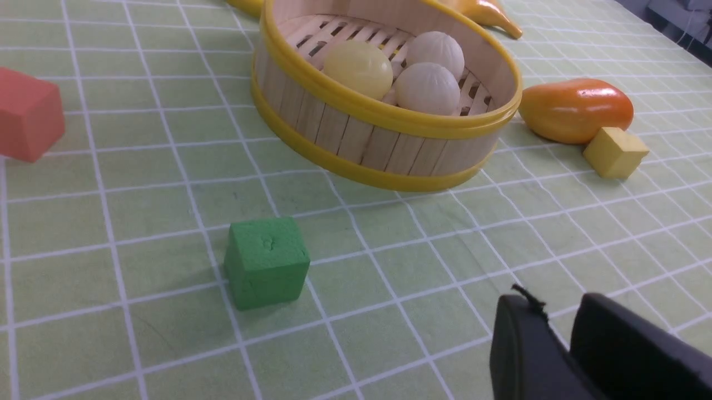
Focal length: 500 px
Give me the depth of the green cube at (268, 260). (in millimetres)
Around 257 millimetres.
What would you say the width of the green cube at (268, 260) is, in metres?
Around 0.048 metres.
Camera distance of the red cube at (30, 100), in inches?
Around 11.2 inches.
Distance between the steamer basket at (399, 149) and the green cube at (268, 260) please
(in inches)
Around 5.5 inches.
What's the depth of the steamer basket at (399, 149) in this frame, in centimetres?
Around 35.3 centimetres.
